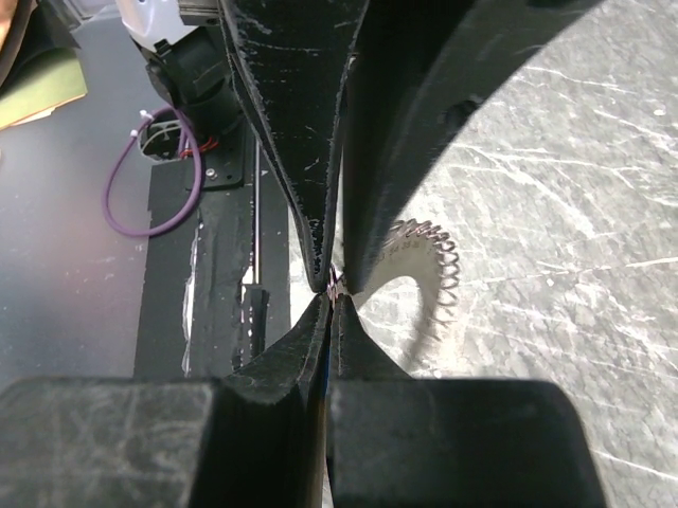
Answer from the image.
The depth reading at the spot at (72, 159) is 529 mm.
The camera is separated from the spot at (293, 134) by 88 mm.
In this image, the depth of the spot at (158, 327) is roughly 418 mm.
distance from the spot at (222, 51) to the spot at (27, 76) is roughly 389 mm
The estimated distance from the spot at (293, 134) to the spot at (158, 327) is 389 mm.
